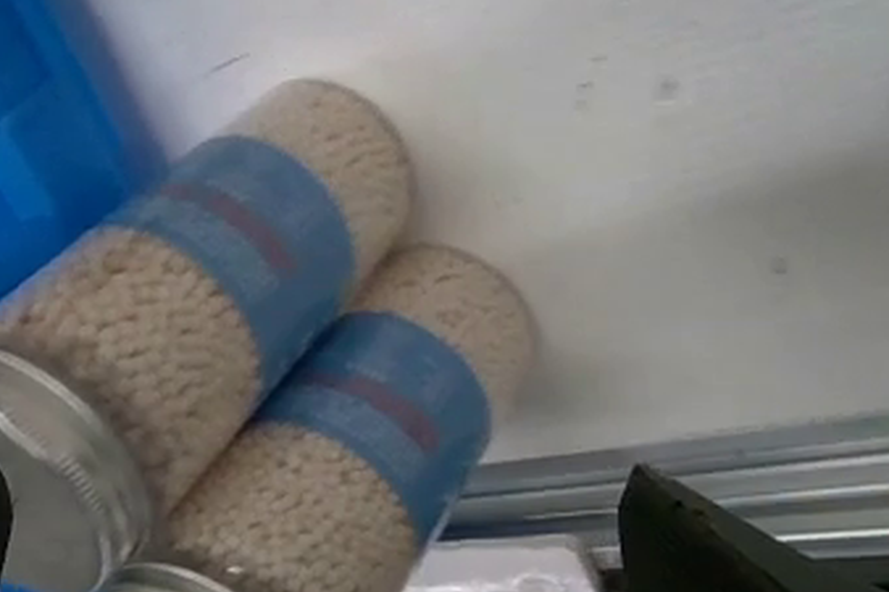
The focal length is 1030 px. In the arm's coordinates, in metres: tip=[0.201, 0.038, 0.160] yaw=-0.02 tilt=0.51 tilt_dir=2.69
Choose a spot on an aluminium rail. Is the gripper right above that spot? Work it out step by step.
Aluminium rail: at (829, 472)
Going straight down, the gripper lands at: (609, 90)
Offset right in the picture ≈ 0.080 m
Offset up in the picture ≈ -0.103 m
Picture right, in the arm's axes = (cos(yaw), sin(yaw)) = (cos(-0.02), sin(-0.02)) = (1.000, -0.020)
Picture up, in the arm's axes = (-sin(yaw), cos(yaw)) = (0.020, 1.000)
Move = offset right × picture right + offset up × picture up = 0.080 × (1.000, -0.020) + (-0.103) × (0.020, 1.000) = (0.078, -0.105) m
Goal = tip + move = (0.201, 0.038) + (0.078, -0.105) = (0.279, -0.067) m
Distance to move = √(0.078² + (-0.105)²) = 0.131 m
Lined up (within 0.02 m)? 0.131 ≥ 0.02, so no
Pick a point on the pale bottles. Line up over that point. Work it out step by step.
Pale bottles: at (172, 327)
Going straight down, the gripper lands at: (609, 90)
Offset right in the picture ≈ -0.061 m
Offset up in the picture ≈ -0.024 m
Picture right, in the arm's axes = (cos(yaw), sin(yaw)) = (cos(-0.02), sin(-0.02)) = (1.000, -0.020)
Picture up, in the arm's axes = (-sin(yaw), cos(yaw)) = (0.020, 1.000)
Move = offset right × picture right + offset up × picture up = -0.061 × (1.000, -0.020) + (-0.024) × (0.020, 1.000) = (-0.061, -0.023) m
Goal = tip + move = (0.201, 0.038) + (-0.061, -0.023) = (0.140, 0.015) m
Distance to move = √((-0.061)² + (-0.023)²) = 0.065 m
Lined up already (within 0.02 m)? 0.065 ≥ 0.02, so no
